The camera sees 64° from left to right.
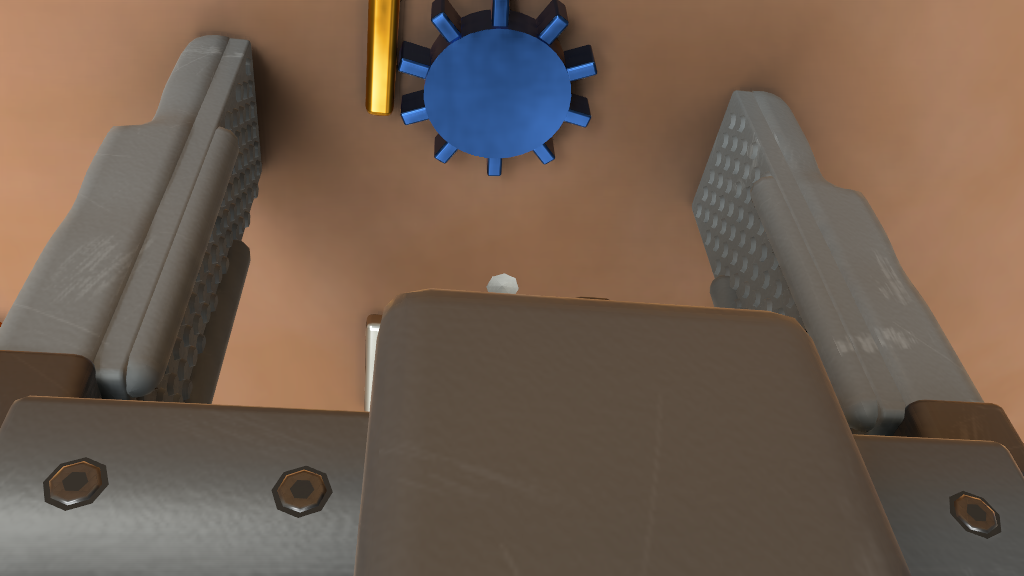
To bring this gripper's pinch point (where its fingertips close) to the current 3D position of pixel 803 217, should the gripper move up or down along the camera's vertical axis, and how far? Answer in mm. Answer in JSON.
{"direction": "down", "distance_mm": 19}

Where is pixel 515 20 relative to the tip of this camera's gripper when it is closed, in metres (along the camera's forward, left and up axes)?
(-0.019, -0.004, 0.015)

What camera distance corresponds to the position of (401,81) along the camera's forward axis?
0.147 metres

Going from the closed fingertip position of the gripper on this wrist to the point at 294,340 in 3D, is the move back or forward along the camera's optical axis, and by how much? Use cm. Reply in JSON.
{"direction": "forward", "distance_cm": 3.8}

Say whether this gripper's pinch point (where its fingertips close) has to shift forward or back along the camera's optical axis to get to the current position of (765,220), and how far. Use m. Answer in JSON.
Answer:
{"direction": "back", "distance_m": 0.028}

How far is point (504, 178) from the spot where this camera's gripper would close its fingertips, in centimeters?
1.1

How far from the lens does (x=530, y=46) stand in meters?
0.136

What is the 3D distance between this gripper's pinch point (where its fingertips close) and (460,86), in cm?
1.7

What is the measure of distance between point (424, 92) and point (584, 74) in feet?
0.091

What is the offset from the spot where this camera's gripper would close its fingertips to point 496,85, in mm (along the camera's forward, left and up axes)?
(-15, -1, 5)

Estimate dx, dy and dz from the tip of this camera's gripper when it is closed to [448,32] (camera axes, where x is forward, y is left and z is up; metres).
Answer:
(-0.021, 0.007, 0.012)

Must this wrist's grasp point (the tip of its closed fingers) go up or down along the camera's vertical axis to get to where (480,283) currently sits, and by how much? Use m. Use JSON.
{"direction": "down", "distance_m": 0.029}

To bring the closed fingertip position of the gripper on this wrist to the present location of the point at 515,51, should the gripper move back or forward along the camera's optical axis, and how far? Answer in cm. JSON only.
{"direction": "back", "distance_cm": 1.9}

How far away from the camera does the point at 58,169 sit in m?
0.157

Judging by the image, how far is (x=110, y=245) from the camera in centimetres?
9.9

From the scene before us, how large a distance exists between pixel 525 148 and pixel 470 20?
0.025m

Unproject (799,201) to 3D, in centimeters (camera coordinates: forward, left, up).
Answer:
(12.7, -4.5, 1.3)

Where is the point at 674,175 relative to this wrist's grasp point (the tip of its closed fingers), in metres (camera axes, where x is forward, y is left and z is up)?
(0.009, -0.036, -0.007)

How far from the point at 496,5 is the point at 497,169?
3.2cm

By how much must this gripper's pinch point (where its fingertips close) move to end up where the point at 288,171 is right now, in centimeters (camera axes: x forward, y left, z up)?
(0.4, 4.0, -0.7)
